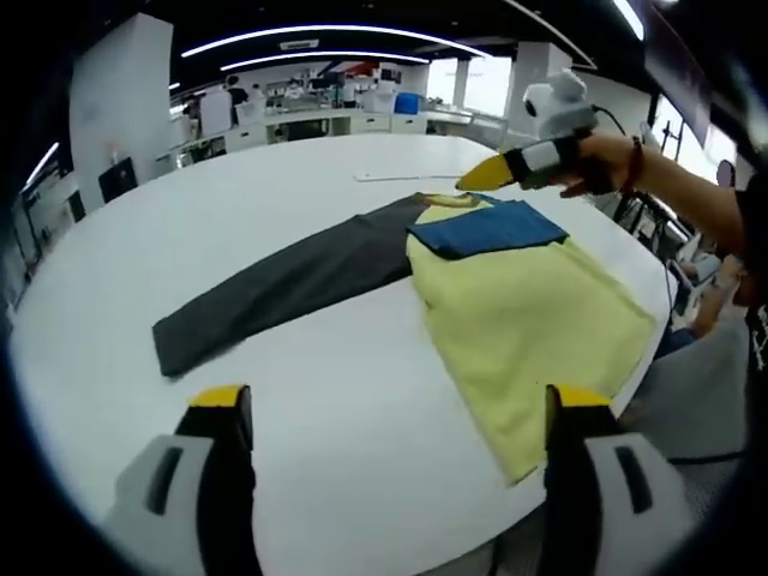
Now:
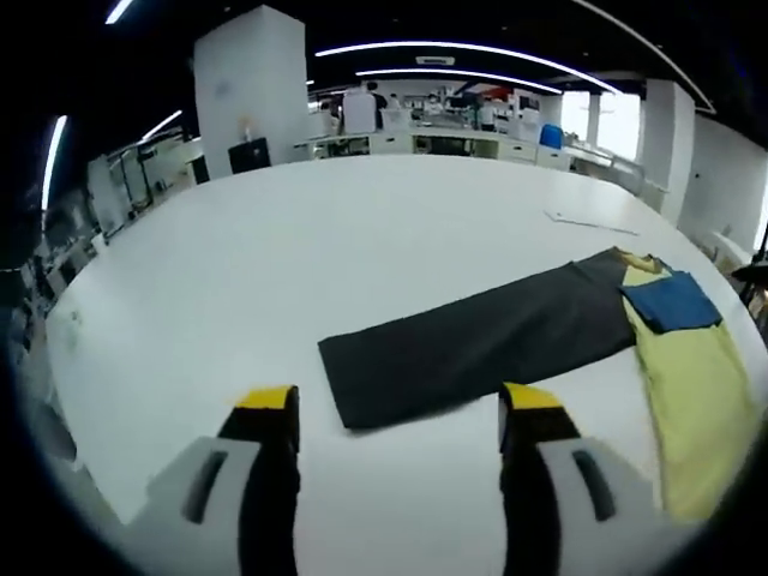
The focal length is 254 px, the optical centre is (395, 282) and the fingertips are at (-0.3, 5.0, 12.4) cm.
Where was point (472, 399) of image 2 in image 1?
[240, 339]
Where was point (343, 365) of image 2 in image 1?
[166, 336]
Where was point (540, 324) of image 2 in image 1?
[307, 273]
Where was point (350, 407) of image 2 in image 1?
[169, 362]
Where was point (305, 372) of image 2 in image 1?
[144, 351]
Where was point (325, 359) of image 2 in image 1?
[156, 337]
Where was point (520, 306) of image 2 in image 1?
[291, 262]
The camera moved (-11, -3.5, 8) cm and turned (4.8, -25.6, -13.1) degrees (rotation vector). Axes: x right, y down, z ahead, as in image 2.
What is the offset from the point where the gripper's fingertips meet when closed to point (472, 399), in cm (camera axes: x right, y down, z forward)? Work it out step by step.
Match in image 1: (240, 339)
Lens distortion: too large to triangulate
Depth by eye ≈ 16.2 cm
Right of the camera ≈ 5.5 cm
Down from the camera ≈ 8.3 cm
Offset = (right, down, depth) - fingertips = (5.5, 8.3, 16.2) - (-0.3, 5.0, 12.4) = (5.8, 3.3, 3.8) cm
Would closing now pinch that exact spot? no
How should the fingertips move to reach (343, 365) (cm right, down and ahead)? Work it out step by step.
Match in image 1: (166, 336)
Lens distortion: too large to triangulate
Depth by eye ≈ 18.9 cm
Right of the camera ≈ -4.1 cm
Down from the camera ≈ 6.5 cm
Offset = (right, down, depth) - fingertips = (-4.1, 6.5, 18.9) - (-0.3, 5.0, 12.4) = (-3.8, 1.5, 6.5) cm
Would closing now pinch that exact spot? no
